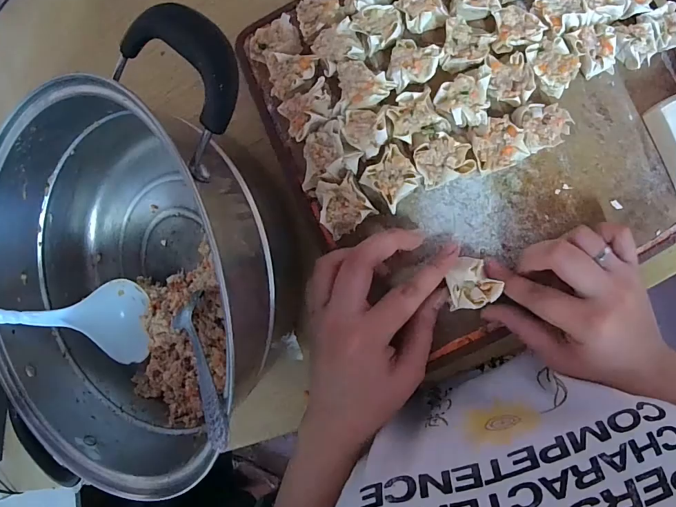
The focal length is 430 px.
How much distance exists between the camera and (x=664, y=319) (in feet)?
3.774

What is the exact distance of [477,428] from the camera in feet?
0.788

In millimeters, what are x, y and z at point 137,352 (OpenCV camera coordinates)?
(-183, 85, 340)

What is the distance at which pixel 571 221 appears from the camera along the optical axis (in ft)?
0.861

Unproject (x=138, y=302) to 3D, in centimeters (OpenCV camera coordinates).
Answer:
(-18.1, 4.2, 34.7)

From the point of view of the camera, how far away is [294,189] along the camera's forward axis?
1.032ft

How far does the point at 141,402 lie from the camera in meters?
0.335

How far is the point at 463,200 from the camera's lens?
0.279 meters

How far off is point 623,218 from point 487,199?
0.103 meters

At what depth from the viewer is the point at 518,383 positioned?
266mm

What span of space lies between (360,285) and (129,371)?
0.260 metres

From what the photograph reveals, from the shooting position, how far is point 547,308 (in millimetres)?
230

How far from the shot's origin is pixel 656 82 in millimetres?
233

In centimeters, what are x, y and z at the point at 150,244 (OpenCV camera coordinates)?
(-17.6, -0.7, 36.6)
